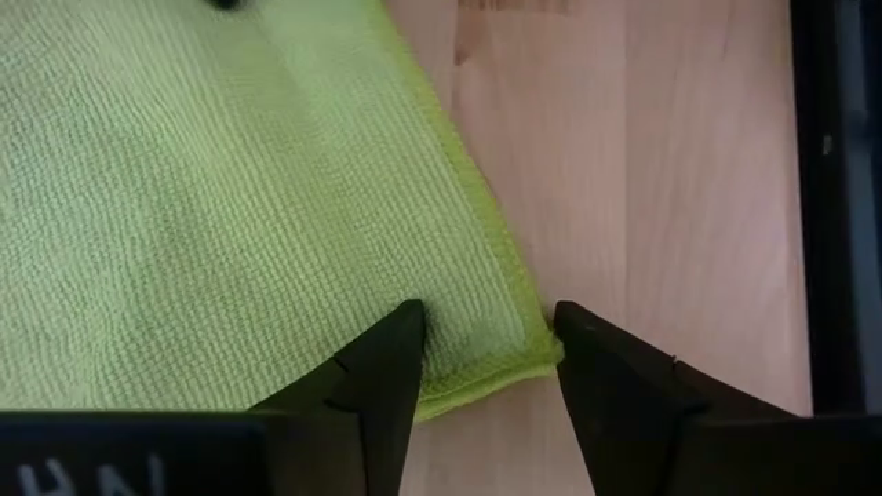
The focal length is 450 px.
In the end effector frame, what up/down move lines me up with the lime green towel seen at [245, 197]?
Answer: Up: 3.2 cm
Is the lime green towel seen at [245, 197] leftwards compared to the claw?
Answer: Yes
